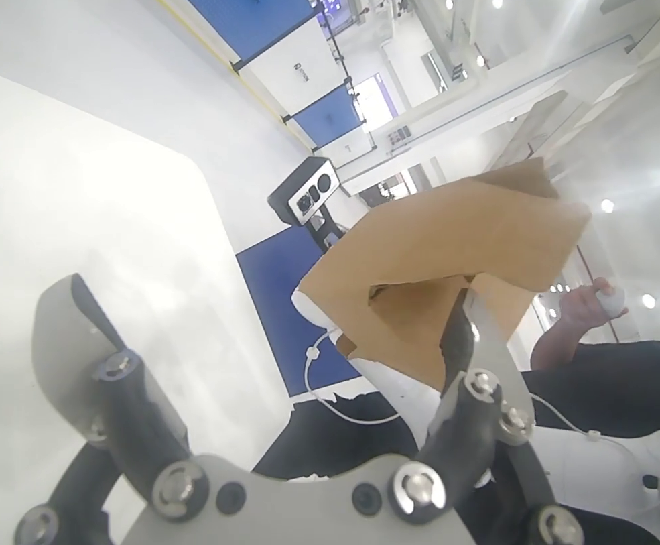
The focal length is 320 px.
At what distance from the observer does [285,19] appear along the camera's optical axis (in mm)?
3244

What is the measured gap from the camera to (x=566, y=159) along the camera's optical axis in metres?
6.048

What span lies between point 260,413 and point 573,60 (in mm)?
6362

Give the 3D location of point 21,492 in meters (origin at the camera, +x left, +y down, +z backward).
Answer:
(0.243, 0.175, -0.213)

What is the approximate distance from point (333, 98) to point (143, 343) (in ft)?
16.460

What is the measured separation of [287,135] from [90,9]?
3294 mm

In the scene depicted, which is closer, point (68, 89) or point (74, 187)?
point (74, 187)

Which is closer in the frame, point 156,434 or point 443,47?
point 156,434

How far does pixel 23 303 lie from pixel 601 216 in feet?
23.253

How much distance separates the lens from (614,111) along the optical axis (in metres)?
4.845

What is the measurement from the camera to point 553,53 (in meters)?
4.651

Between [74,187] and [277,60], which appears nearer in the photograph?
[74,187]

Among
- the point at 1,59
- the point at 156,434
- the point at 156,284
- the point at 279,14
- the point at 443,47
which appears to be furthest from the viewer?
the point at 443,47

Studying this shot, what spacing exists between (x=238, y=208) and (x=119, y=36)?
129.4cm

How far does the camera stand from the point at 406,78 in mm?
6174

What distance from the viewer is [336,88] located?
4495mm

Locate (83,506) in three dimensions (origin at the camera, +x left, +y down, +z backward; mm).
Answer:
(58, 55, -66)

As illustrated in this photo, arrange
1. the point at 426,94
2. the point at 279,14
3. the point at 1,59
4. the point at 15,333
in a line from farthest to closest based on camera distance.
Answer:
the point at 426,94
the point at 279,14
the point at 1,59
the point at 15,333

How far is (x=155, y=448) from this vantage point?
6.5 cm

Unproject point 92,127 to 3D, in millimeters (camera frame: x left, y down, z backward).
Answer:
(356, -220, -443)

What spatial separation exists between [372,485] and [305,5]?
4185mm

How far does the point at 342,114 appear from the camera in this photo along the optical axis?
5.060 meters

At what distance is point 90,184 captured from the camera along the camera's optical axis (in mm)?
400
